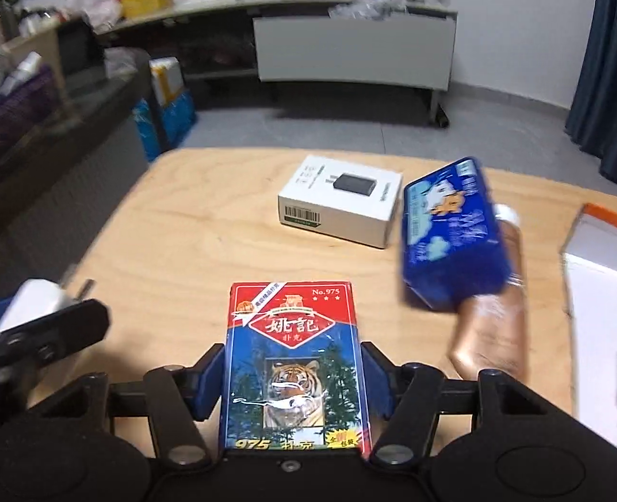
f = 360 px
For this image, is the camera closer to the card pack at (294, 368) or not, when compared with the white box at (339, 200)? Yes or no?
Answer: yes
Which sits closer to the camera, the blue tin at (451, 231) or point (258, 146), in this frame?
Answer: Going with the blue tin at (451, 231).
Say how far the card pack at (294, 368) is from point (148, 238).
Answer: Looks like 17.7 centimeters.
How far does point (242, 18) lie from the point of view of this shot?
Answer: Maybe 100.8 centimeters.
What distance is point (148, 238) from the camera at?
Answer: Estimated at 24.8 centimeters.
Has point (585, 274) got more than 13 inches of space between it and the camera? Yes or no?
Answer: no
